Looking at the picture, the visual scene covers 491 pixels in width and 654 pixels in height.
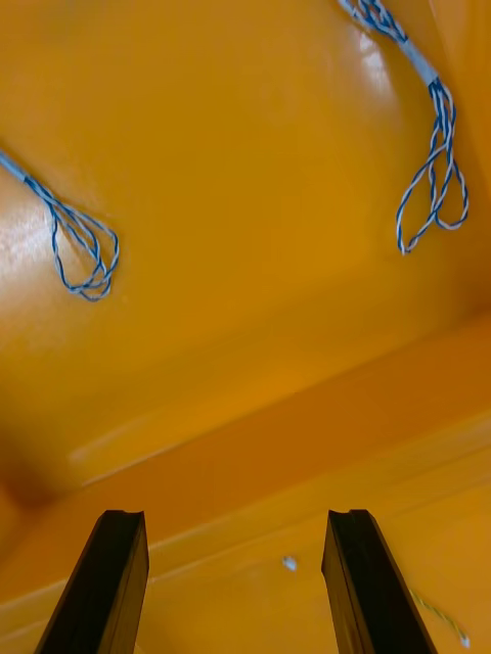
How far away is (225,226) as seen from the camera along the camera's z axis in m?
0.191

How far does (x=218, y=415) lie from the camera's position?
220 mm

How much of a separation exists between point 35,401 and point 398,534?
0.742 ft

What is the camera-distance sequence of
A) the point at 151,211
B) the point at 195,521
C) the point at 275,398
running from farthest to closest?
the point at 275,398 > the point at 151,211 > the point at 195,521

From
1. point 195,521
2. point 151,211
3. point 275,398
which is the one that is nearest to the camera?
point 195,521

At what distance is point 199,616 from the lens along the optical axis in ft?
0.865

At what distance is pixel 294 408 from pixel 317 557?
0.111 meters

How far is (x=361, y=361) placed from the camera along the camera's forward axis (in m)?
0.210

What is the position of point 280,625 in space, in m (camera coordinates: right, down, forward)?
(0.029, 0.199, 0.265)

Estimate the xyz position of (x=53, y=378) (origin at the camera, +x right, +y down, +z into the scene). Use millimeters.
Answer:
(-98, 28, 215)

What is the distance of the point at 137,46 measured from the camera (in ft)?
0.556

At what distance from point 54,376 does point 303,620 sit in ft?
0.735

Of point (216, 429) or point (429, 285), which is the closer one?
point (429, 285)

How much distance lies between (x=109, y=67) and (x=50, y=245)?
0.083 metres

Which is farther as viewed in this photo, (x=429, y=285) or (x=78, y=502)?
(x=78, y=502)

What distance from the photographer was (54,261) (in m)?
0.196

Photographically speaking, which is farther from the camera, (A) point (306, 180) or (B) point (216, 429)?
(B) point (216, 429)

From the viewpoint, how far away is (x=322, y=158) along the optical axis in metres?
0.182

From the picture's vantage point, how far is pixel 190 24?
167mm

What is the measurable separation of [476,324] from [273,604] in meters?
0.214

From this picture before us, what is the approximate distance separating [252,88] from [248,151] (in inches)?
1.02

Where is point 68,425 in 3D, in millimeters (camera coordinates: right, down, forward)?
(-94, 55, 223)

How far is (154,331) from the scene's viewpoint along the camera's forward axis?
8.13 inches
